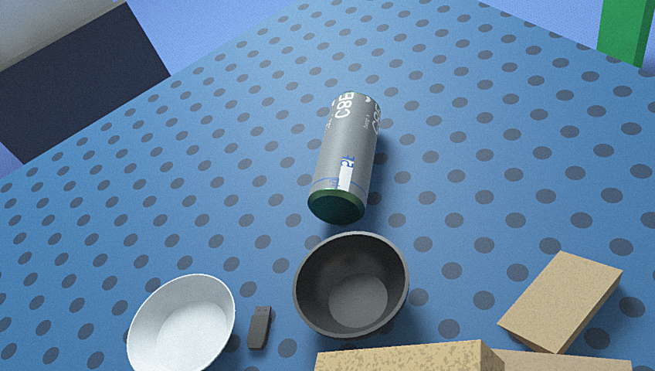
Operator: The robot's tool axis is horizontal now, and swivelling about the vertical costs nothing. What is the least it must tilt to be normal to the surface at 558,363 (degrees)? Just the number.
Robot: 90
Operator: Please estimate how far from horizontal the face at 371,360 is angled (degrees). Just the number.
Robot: 22
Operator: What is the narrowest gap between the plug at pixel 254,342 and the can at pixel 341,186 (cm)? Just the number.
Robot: 9.1
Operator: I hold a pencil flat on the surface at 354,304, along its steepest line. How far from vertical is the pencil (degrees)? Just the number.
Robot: 90
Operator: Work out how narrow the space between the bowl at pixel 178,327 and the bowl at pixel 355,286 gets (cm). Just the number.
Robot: 5.4
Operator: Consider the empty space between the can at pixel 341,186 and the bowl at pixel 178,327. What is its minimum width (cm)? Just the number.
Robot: 10.0
